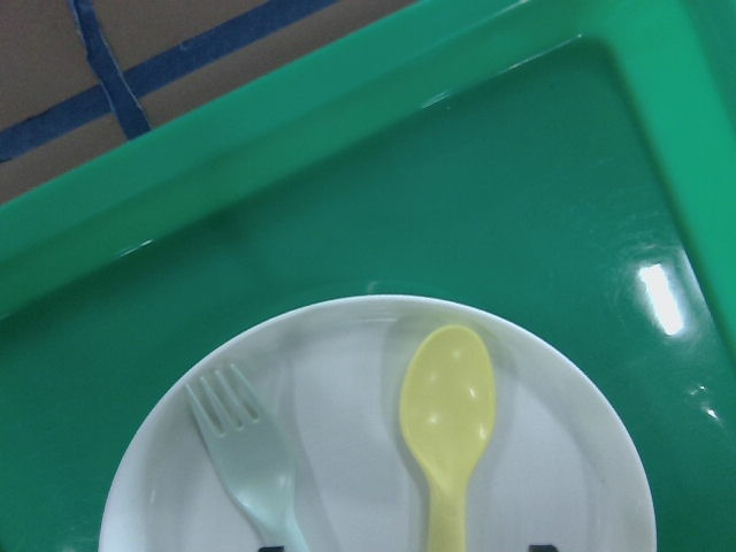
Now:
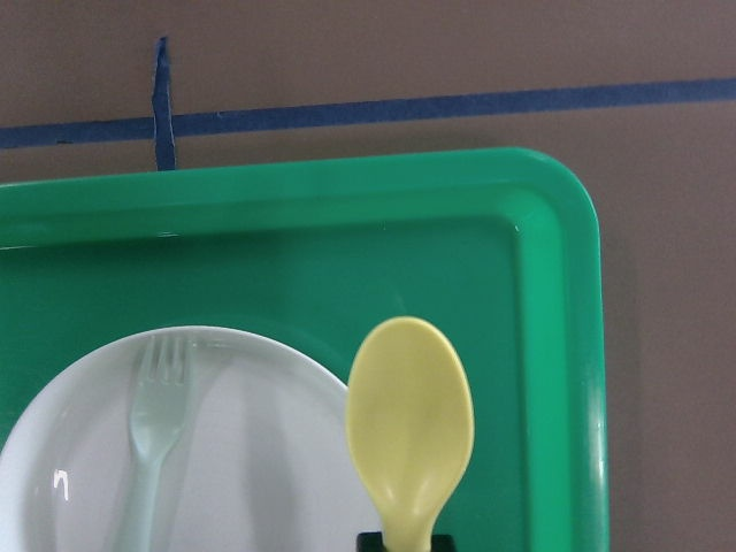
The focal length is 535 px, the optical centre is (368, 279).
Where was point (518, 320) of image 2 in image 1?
[648, 157]
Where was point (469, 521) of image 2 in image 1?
[677, 418]
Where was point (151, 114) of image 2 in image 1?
[95, 81]
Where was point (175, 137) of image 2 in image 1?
[138, 98]
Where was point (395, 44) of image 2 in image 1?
out of view
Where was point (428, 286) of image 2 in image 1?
[527, 160]
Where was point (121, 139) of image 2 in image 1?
[71, 129]
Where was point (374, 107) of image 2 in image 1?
out of view
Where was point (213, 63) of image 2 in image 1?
out of view
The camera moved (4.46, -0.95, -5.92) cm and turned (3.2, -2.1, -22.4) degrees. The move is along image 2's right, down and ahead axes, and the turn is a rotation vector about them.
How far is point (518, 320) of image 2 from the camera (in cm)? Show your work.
Same point in image 1: (648, 157)
Lens distortion: small
With the camera's turn undone = (648, 157) rotated by (-3.2, 2.1, 22.4) degrees = (692, 306)
Shift in x = 692 - 518 = 174 px
Pixels from centre = 692 - 368 = 324 px
Depth = (focal length * move right - pixels from centre * move ahead) / shift = (535 * 4.46 - 324 * (-5.92)) / 174 = (2386.1 - (-1918.08)) / 174 = 4304.18 / 174 = 24.7 cm
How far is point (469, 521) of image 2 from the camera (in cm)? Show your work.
Same point in image 1: (677, 418)
Lens distortion: small
With the camera's turn undone = (677, 418) rotated by (-3.2, 2.1, 22.4) degrees = (624, 570)
Shift in x = 624 - 469 = 155 px
Pixels from centre = 624 - 368 = 256 px
Depth = (focal length * move right - pixels from centre * move ahead) / shift = (535 * 4.46 - 256 * (-5.92)) / 155 = (2386.1 - (-1515.52)) / 155 = 3901.62 / 155 = 25.2 cm
